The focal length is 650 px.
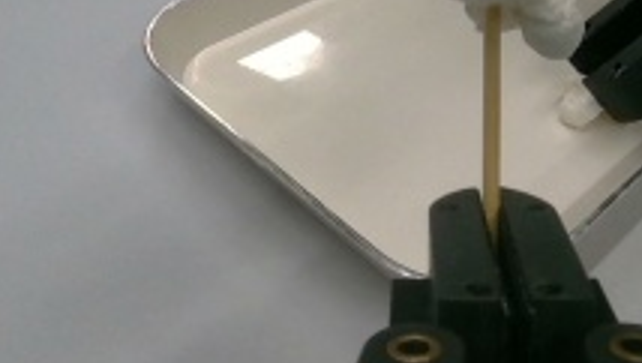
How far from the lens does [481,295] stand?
78 mm

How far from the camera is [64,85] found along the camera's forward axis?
0.23m

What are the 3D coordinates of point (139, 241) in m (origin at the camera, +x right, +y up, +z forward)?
(-0.047, -0.016, 0.182)

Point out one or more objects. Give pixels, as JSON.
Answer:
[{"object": "thin wooden skewer", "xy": [493, 103]}]

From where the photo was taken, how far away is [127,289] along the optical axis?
0.562 ft

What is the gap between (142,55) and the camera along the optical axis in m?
0.24

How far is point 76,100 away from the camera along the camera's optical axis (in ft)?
0.73

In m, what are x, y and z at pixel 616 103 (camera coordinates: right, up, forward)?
(0.092, 0.025, 0.193)

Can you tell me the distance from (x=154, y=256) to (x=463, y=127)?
101 millimetres

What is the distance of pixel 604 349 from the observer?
6.5 cm

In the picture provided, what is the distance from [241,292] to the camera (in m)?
0.17

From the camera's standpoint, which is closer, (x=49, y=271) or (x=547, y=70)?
(x=49, y=271)

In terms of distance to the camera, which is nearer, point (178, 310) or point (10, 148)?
point (178, 310)

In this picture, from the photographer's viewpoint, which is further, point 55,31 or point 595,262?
point 55,31

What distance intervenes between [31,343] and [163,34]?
10.4cm

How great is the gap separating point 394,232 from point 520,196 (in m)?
0.08

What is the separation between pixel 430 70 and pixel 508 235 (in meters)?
0.14

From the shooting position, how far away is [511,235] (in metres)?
0.09
